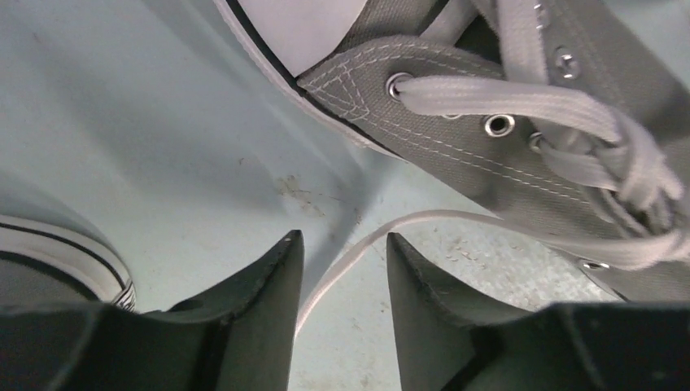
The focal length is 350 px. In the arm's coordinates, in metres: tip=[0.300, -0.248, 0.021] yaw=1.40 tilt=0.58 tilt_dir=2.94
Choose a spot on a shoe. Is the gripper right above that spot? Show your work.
Shoe: pixel (61, 268)
Going straight down, the gripper lands at: (341, 224)
Error right in the picture ≈ -0.114 m
Error up in the picture ≈ -0.009 m
Picture right, in the arm's axes = (cos(yaw), sin(yaw)) = (cos(1.40), sin(1.40)) = (0.170, 0.985)
Picture up, in the arm's axes = (-sin(yaw), cos(yaw)) = (-0.985, 0.170)
Move = error right * picture right + error up * picture up = -0.114 * (0.170, 0.985) + (-0.009) * (-0.985, 0.170) = (-0.011, -0.114) m
Target = tip + move = (0.300, -0.248) + (-0.011, -0.114) = (0.289, -0.362) m
Length of the move = sqrt((-0.011)^2 + (-0.114)^2) = 0.115 m
Lined up (within 0.02 m)? 0.115 >= 0.02, so no
